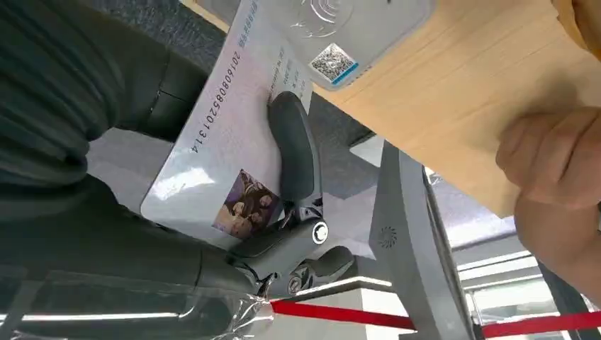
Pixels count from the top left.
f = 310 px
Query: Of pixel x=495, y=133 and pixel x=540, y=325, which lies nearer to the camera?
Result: pixel x=495, y=133
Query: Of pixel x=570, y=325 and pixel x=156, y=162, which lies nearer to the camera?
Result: pixel x=570, y=325
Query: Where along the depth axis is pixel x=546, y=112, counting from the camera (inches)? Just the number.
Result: 12.2
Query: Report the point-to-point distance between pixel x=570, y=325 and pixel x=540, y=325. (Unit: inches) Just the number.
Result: 3.5
